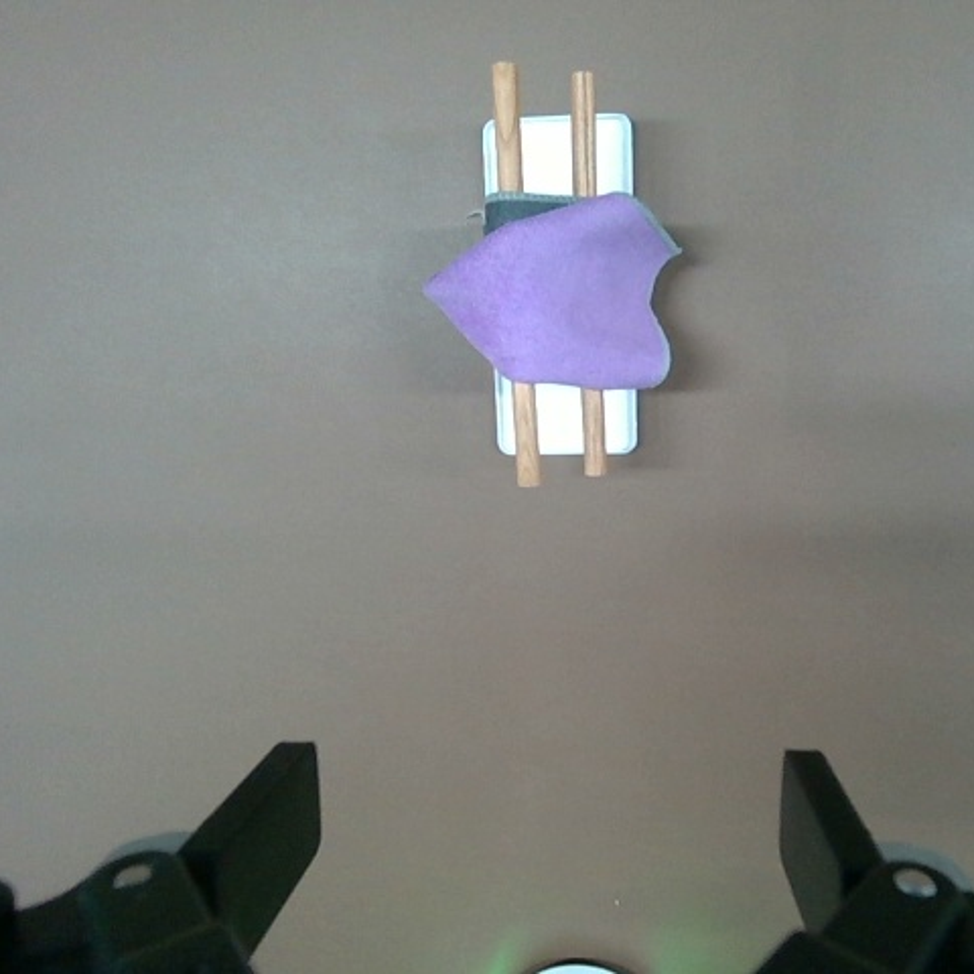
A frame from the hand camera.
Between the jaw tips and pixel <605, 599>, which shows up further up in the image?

pixel <605, 599>

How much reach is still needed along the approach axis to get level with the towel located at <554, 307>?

about 11.9 in

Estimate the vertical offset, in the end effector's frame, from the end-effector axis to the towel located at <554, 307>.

up: 5.7 in

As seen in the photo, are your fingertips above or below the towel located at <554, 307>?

below

